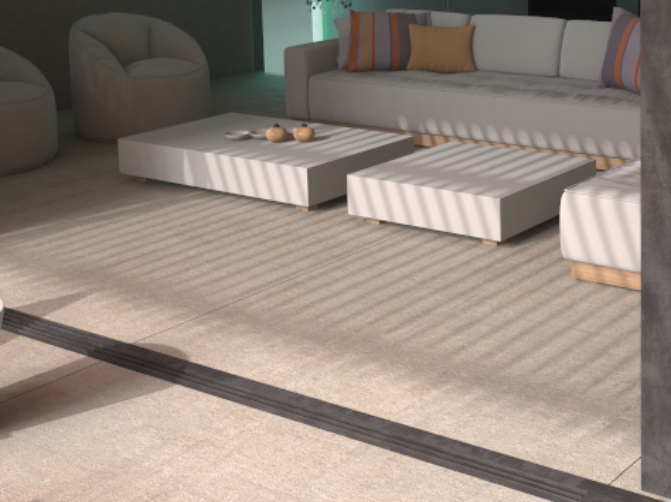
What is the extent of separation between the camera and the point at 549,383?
14.1 feet

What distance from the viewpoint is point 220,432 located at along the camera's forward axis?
4155 millimetres

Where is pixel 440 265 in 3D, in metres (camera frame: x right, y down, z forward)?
(0.47, 0.06, 5.59)

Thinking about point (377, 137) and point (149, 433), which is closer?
point (149, 433)

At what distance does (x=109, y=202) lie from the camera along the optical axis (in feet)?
22.6

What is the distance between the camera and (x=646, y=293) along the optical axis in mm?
3397

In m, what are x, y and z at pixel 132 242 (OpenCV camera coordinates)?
(-0.96, -0.05, 6.16)

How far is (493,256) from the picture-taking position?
5.66 meters

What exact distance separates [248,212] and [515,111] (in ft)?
5.79

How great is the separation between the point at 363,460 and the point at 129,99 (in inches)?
190

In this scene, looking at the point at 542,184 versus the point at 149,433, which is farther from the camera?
the point at 542,184

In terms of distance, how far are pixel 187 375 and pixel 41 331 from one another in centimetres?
80

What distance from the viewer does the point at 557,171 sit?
239 inches

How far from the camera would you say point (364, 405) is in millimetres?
4228

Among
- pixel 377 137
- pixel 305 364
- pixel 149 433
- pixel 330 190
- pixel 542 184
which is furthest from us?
pixel 377 137

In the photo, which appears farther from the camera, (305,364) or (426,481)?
(305,364)

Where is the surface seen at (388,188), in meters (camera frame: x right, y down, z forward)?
(0.25, -0.30, 6.06)

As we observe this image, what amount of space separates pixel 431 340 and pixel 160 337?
3.36ft

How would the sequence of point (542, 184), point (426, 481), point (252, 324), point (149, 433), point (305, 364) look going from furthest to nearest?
point (542, 184), point (252, 324), point (305, 364), point (149, 433), point (426, 481)

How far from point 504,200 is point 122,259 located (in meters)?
1.76

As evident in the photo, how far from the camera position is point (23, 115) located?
7574mm

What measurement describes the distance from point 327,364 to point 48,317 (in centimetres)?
128

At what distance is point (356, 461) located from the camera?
12.8ft
